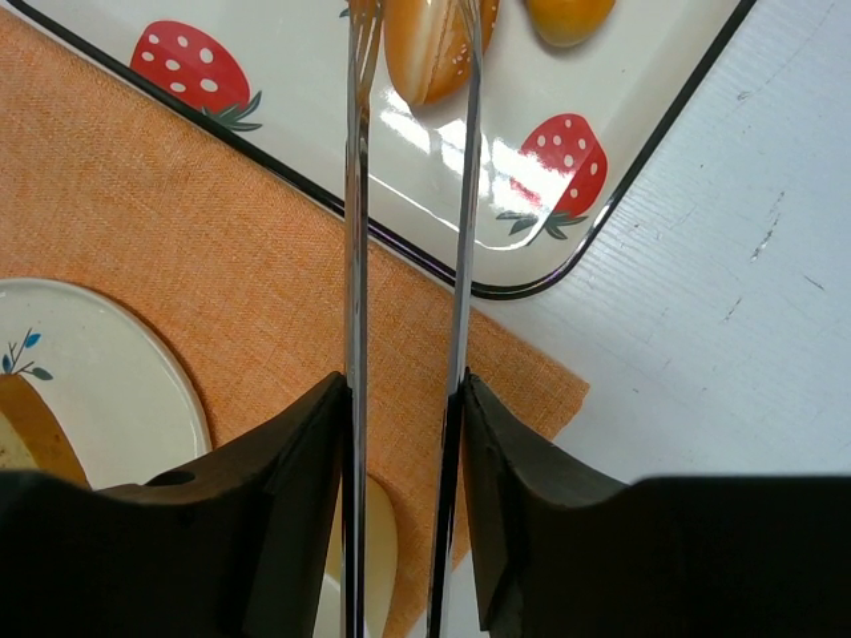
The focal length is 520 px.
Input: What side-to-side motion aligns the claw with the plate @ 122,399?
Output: Left: 0.170 m
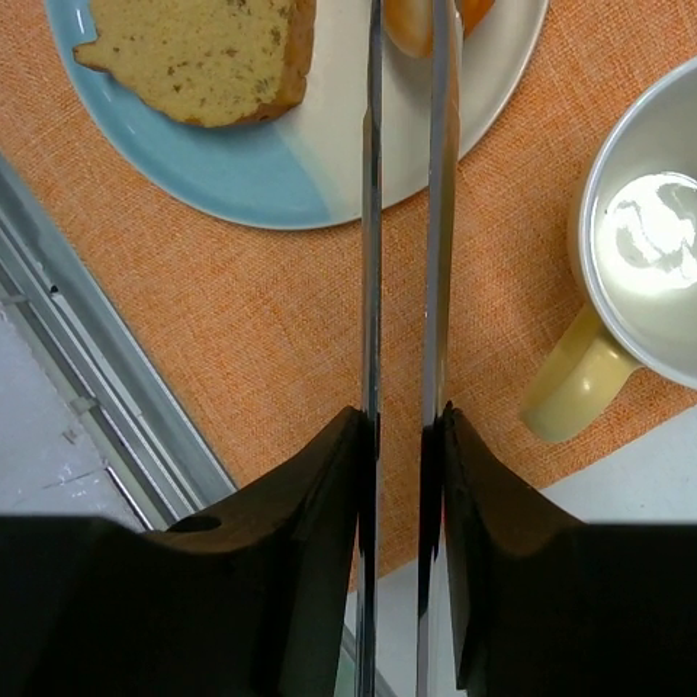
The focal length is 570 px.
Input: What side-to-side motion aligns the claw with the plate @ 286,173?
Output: Left: 0.054 m
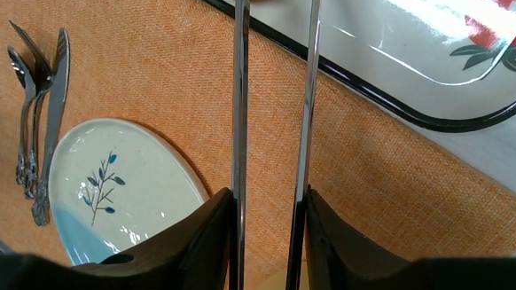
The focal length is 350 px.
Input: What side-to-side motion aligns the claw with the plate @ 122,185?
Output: Left: 0.139 m
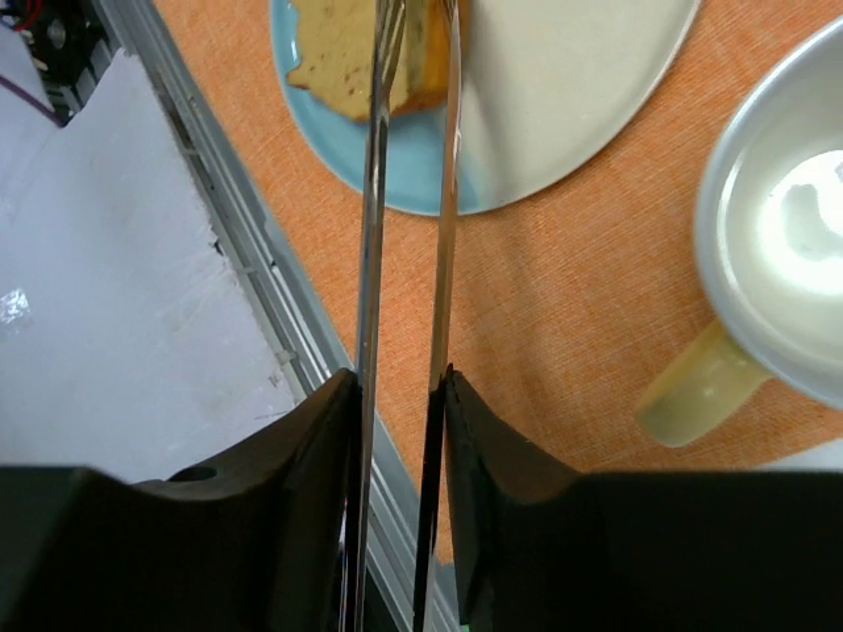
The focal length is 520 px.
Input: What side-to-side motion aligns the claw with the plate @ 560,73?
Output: Right: 0.061 m
